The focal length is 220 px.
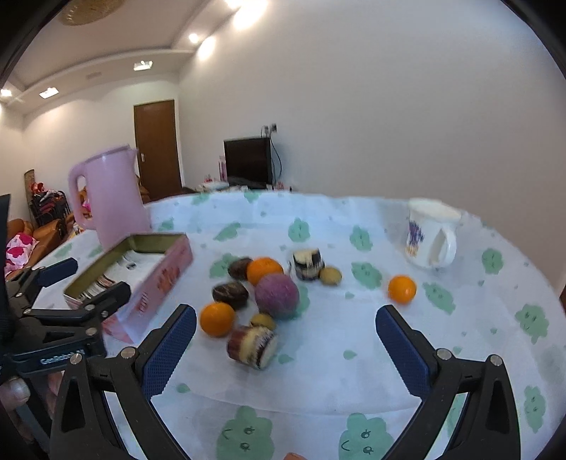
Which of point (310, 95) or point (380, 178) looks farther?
point (310, 95)

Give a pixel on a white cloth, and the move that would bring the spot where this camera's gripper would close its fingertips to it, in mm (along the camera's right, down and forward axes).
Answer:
(318, 372), offset (29, 81, 44)

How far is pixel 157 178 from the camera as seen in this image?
3.664 m

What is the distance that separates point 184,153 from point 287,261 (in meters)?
4.184

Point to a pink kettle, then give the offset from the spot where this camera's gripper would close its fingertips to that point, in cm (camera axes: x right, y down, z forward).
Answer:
[113,198], offset (-36.5, -13.2, 21.7)

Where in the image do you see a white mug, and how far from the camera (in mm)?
[429,234], 281 mm

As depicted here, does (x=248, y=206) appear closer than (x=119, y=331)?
No

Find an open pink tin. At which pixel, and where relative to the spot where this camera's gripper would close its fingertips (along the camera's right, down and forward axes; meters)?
(149, 280), offset (-0.171, 0.008, 0.101)

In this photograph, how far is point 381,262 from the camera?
1.098ft

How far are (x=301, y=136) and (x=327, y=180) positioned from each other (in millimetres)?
428

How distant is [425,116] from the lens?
0.861m

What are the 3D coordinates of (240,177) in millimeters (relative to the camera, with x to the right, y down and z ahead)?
(-470, -693, 2159)

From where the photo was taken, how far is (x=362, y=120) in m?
1.164

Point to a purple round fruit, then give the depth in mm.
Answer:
(276, 295), 215 mm

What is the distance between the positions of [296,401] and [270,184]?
1.842 meters

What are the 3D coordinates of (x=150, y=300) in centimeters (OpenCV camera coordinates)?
(-17.0, 7.0, 22.8)

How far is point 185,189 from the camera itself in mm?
3990

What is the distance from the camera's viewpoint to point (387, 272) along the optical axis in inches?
12.09

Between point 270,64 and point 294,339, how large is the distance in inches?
84.53

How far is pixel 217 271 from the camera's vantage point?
1.055 ft

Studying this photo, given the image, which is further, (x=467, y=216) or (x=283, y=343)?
(x=467, y=216)

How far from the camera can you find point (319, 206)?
0.448 m
